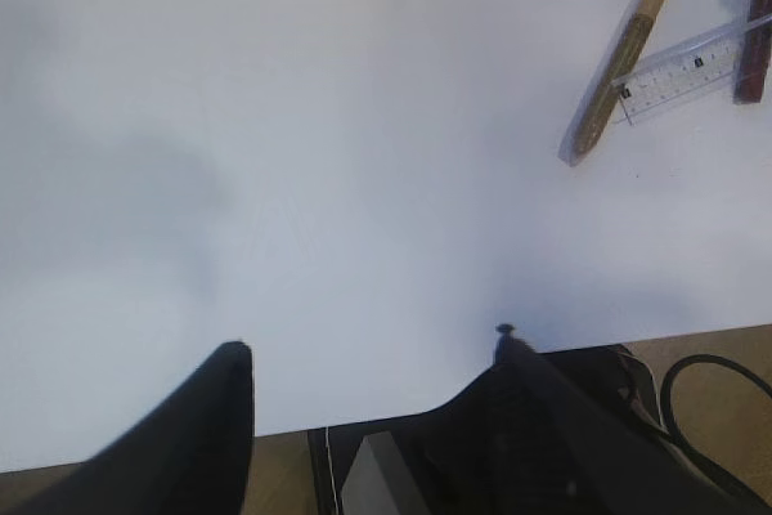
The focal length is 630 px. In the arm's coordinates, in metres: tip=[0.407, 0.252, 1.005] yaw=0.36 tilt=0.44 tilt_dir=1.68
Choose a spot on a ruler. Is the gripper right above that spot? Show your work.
Ruler: at (699, 66)
Going straight down, the gripper lands at: (316, 298)
Offset right in the picture ≈ 0.232 m
Offset up in the picture ≈ 0.142 m
Picture right, in the arm's axes = (cos(yaw), sin(yaw)) = (cos(0.36), sin(0.36)) = (0.936, 0.352)
Picture up, in the arm's axes = (-sin(yaw), cos(yaw)) = (-0.352, 0.936)
Move = offset right * picture right + offset up * picture up = 0.232 * (0.936, 0.352) + 0.142 * (-0.352, 0.936) = (0.167, 0.215) m
Target = tip + move = (0.407, 0.252) + (0.167, 0.215) = (0.574, 0.467) m
Distance to move = sqrt(0.167^2 + 0.215^2) = 0.272 m
Lined up (within 0.02 m)? 0.272 >= 0.02, so no
